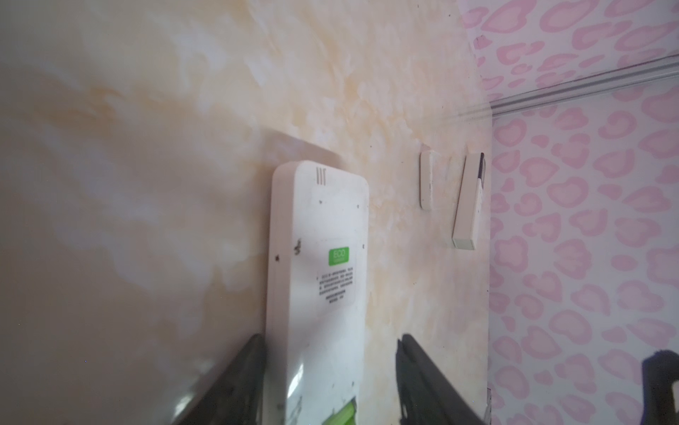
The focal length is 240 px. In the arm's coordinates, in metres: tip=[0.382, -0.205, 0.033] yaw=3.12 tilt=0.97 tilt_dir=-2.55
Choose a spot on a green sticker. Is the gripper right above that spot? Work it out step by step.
Green sticker: pixel (338, 256)
Going straight down, the gripper lands at: (316, 344)
Error right in the image ≈ 0.013 m
Error up in the image ≈ 0.033 m
Image right, in the arm's axes = (cos(yaw), sin(yaw)) = (cos(3.12), sin(3.12)) = (-1.000, 0.022)
Image up, in the arm's axes = (-sin(yaw), cos(yaw)) = (-0.022, -1.000)
Move = error right × image right + error up × image up = 0.013 × (-1.000, 0.022) + 0.033 × (-0.022, -1.000) = (-0.014, -0.033) m
Goal = tip + move = (0.382, -0.205) + (-0.014, -0.033) = (0.368, -0.238) m
Distance to move = √((-0.014)² + (-0.033)²) = 0.036 m
Lined up (within 0.02 m)? 0.036 ≥ 0.02, so no
